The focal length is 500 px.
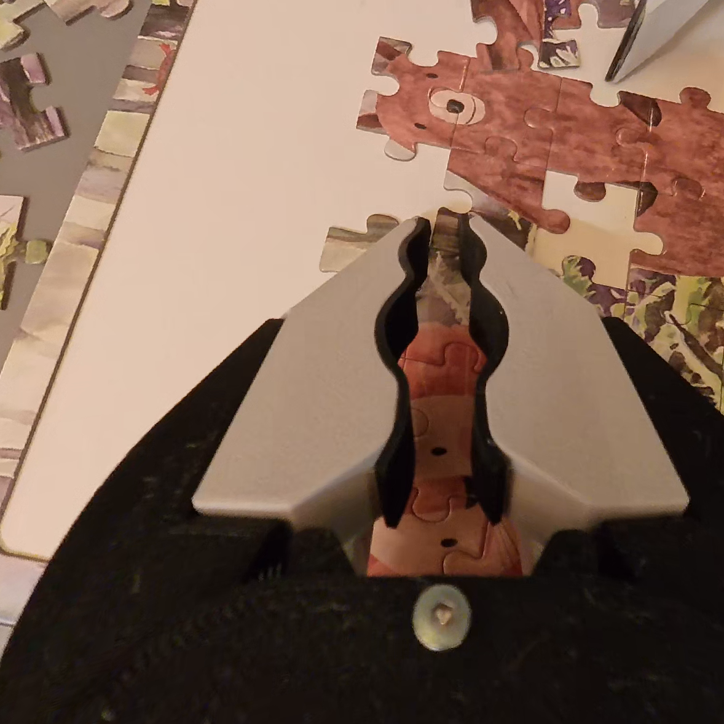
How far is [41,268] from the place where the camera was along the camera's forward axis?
6.28 inches

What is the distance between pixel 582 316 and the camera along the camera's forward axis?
0.298ft

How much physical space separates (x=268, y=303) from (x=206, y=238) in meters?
0.028

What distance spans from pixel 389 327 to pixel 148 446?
0.043 metres

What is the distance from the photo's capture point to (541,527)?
72mm

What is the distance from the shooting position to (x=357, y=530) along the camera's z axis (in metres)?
0.078

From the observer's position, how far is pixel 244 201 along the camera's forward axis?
0.154m

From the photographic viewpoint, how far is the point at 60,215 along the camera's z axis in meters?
0.160

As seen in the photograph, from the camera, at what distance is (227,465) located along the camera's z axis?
77mm

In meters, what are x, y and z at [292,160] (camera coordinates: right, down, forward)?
(-0.021, -0.065, 0.153)

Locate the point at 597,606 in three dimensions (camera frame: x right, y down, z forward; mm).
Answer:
(25, 25, 52)

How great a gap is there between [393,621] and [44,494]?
0.131 m

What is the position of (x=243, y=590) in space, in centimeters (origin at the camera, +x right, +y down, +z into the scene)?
(-1.1, 2.3, 6.0)

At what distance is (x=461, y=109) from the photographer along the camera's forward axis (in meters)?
0.148

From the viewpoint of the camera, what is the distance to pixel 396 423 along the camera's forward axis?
78 mm
